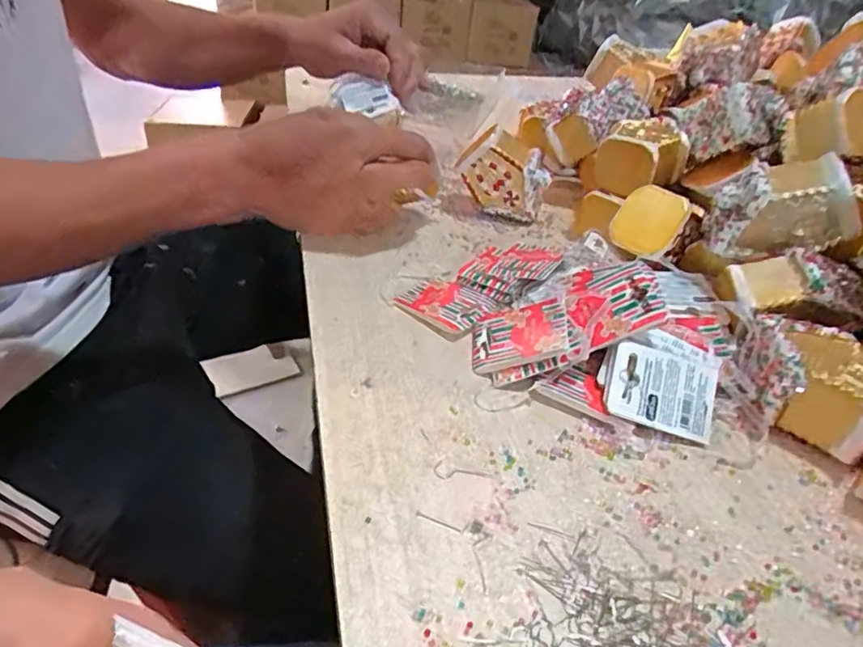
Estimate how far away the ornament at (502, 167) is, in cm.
49.3
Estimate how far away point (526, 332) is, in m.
0.33
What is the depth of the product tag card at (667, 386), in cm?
31.0
